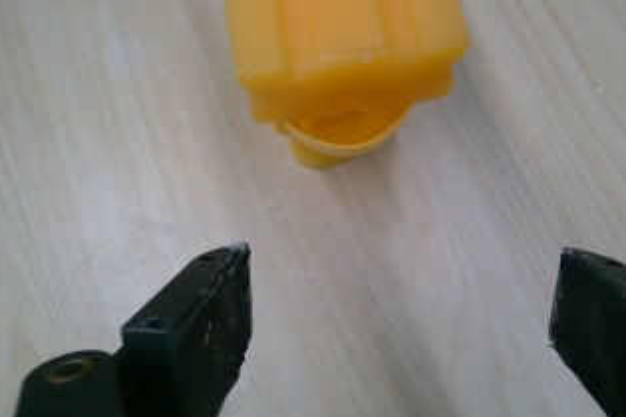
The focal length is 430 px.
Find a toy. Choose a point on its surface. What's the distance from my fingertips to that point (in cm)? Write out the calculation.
Where the fingertips would meet: at (393, 263), depth ~ 11.2 cm
Toy: at (346, 70), depth ~ 12.8 cm
Forward = object depth - fingertip depth = 12.8 - 11.2 = 1.6 cm
Right of the fingertips ~ -1.2 cm
Down from the fingertips ~ -5.6 cm
Total distance = sqrt(forward**2 + right**2 + down**2) = sqrt(1.6**2 + (-1.2)**2 + (-5.6)**2) = 5.9 cm
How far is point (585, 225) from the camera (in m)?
0.205
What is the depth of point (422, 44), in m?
0.129
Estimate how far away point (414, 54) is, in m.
0.129
